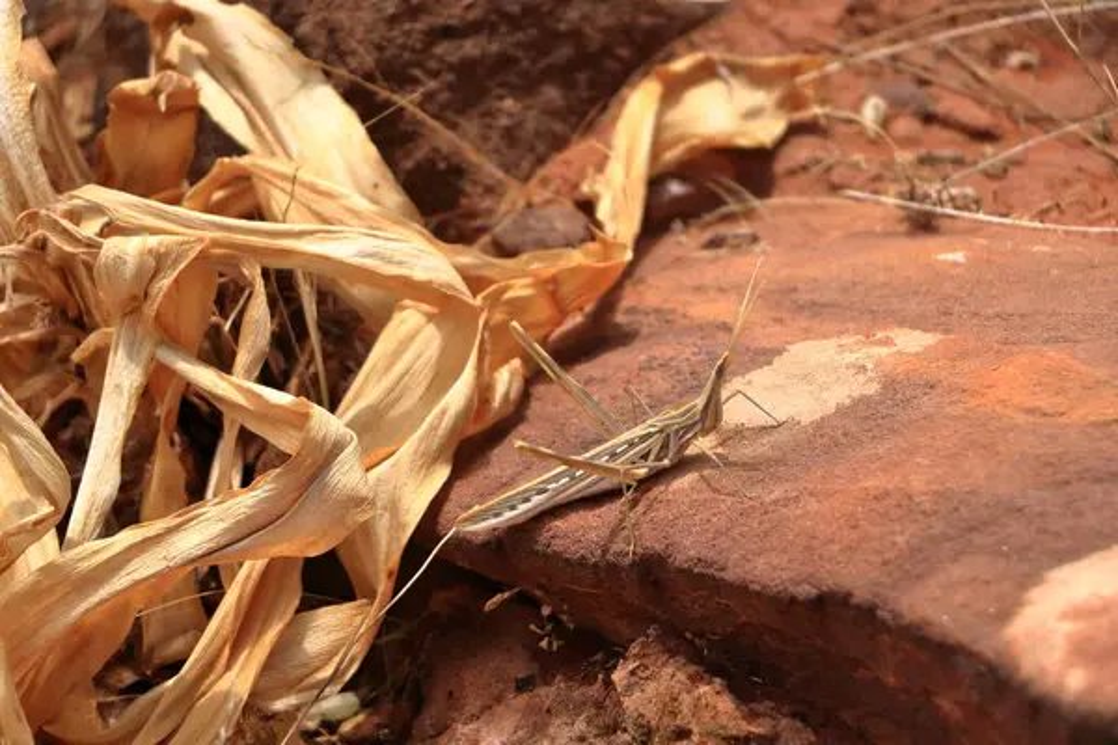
How far is the small pebble at pixel (541, 230) from where the picture was taken (centimeters)?
Answer:
39.2 cm
